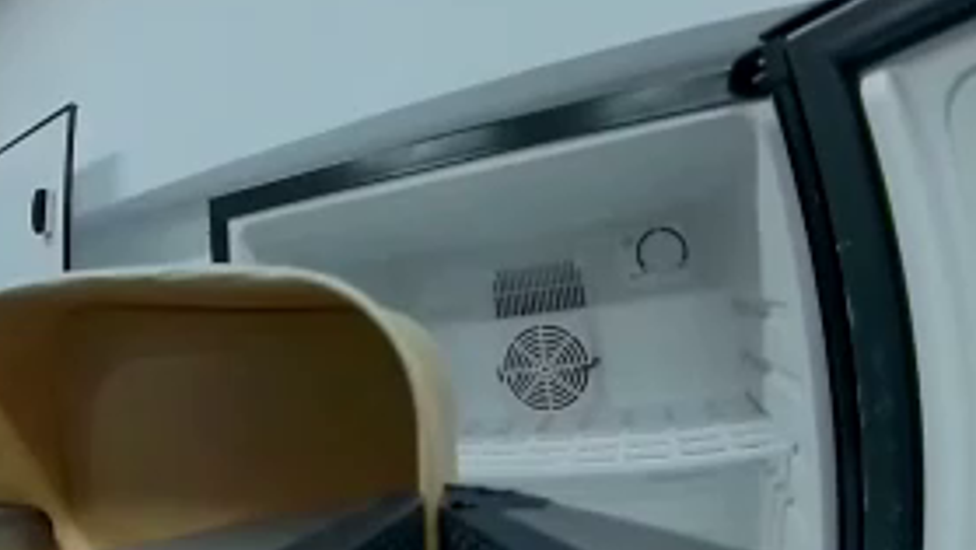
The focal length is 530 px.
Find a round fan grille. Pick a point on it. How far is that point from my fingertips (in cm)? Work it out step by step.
Where the fingertips would meet: pixel (393, 472), depth ~ 10.7 cm
Round fan grille: pixel (543, 366), depth ~ 47.9 cm
Forward = object depth - fingertip depth = 47.9 - 10.7 = 37.2 cm
Right of the fingertips ~ 11.8 cm
Down from the fingertips ~ 8.0 cm
Distance = sqrt(forward**2 + right**2 + down**2) = sqrt(37.2**2 + 11.8**2 + 8.0**2) = 39.8 cm
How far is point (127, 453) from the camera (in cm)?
15.4
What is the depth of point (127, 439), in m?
0.15
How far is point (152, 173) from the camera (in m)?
1.19
